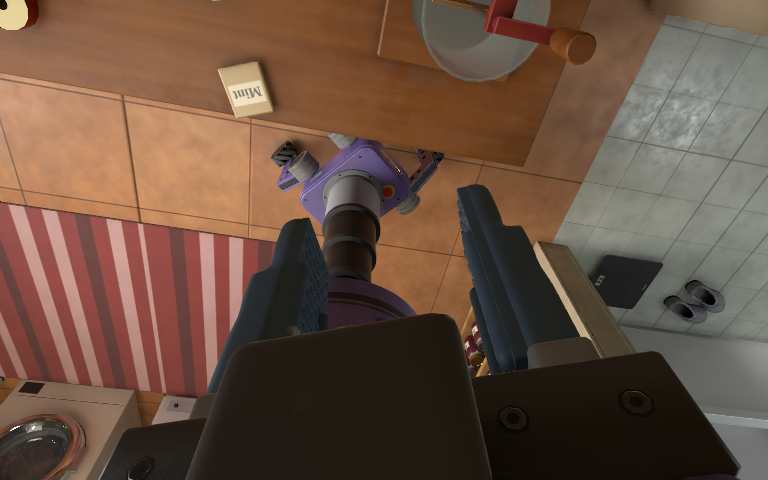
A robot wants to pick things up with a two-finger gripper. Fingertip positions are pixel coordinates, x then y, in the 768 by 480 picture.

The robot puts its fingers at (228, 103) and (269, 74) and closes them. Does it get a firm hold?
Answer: Yes

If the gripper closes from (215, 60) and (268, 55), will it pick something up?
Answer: No

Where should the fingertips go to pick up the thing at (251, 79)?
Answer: [[222, 93], [274, 83]]

